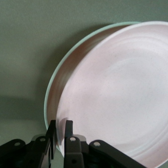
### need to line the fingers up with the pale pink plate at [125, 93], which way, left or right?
right

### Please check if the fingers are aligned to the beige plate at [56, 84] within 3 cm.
no

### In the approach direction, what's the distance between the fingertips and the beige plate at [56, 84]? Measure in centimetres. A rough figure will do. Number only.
1

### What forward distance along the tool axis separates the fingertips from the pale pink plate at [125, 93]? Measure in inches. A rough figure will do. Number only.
1

